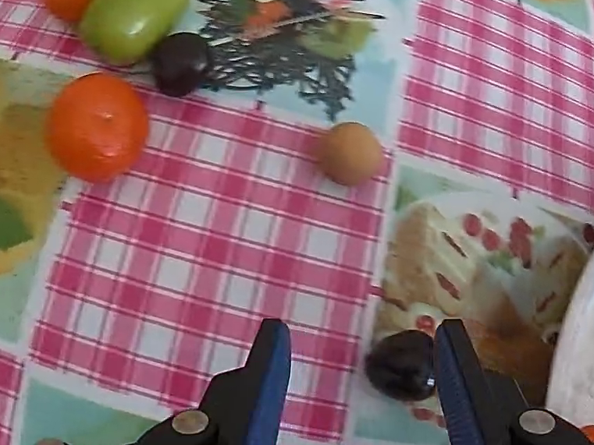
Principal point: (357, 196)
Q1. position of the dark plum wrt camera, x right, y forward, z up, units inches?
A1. (0.6, 6.3, -2.1)

